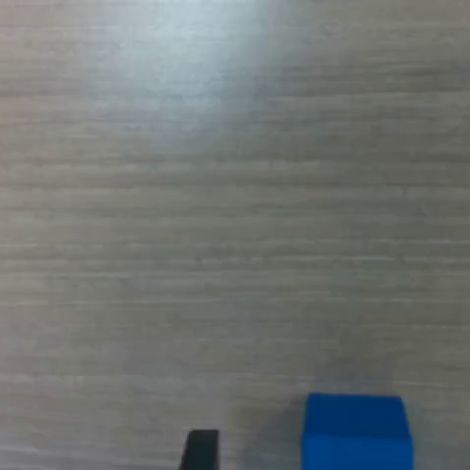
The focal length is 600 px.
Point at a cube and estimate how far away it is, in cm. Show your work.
Pixel: (352, 431)
Endpoints: (304, 431), (409, 431)
Size in the image = 409 - 304 = 105 px
True size: about 2.5 cm
Depth = focal length * true size / size in the image = 600 * 2.5 / 105 = 14.3 cm
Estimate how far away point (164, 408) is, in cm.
17.1
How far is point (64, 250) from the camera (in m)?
0.169
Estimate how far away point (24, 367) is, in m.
0.175
